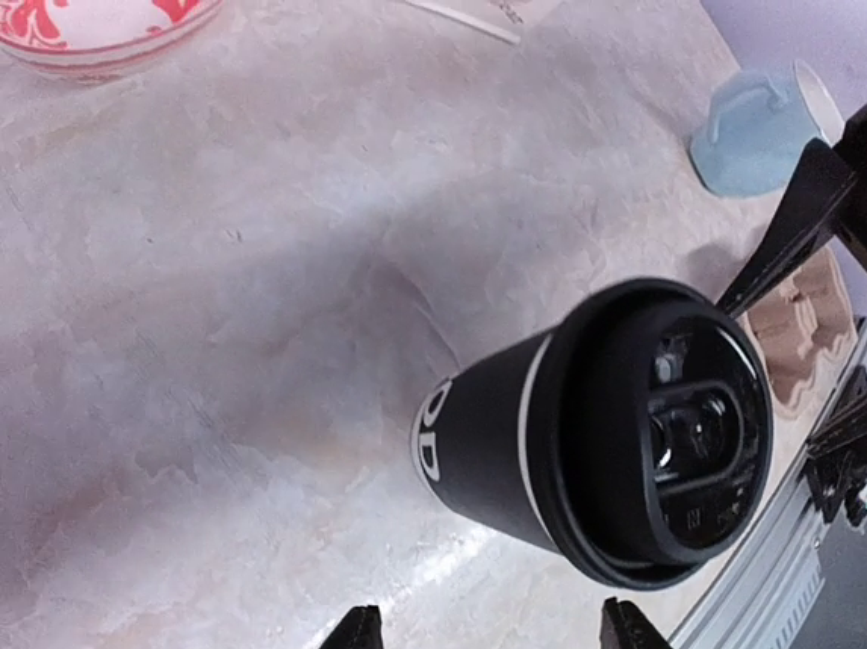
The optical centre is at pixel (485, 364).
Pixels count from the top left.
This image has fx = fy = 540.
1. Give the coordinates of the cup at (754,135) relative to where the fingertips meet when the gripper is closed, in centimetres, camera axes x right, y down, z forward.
(18.3, -20.8, 21.8)
